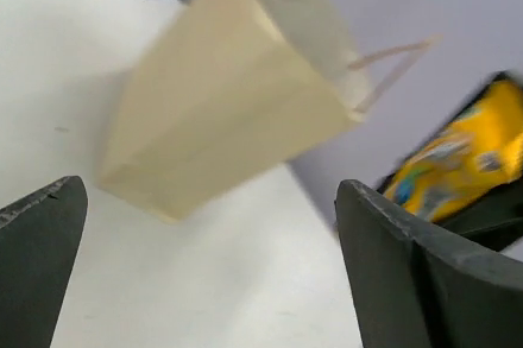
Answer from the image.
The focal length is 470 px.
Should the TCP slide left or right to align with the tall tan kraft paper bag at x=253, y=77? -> Right
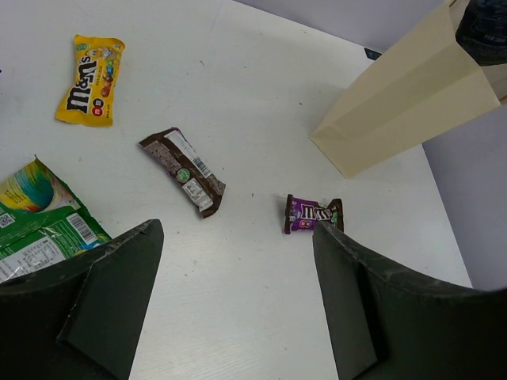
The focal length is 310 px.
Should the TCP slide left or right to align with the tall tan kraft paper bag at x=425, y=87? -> Right
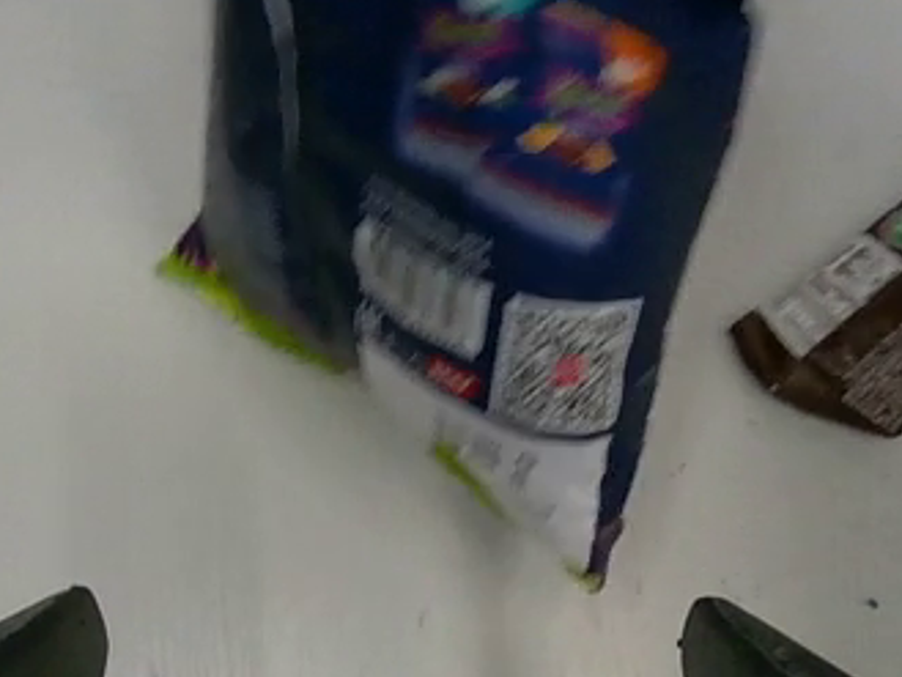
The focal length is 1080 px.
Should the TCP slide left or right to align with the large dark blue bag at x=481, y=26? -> Right
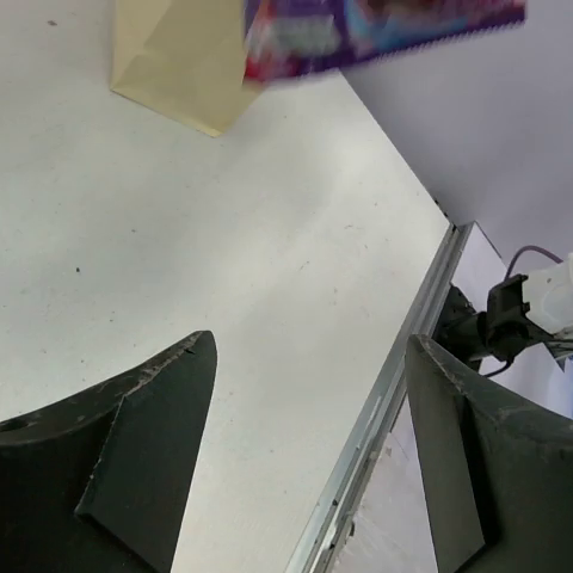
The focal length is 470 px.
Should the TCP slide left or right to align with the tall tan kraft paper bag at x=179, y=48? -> Left
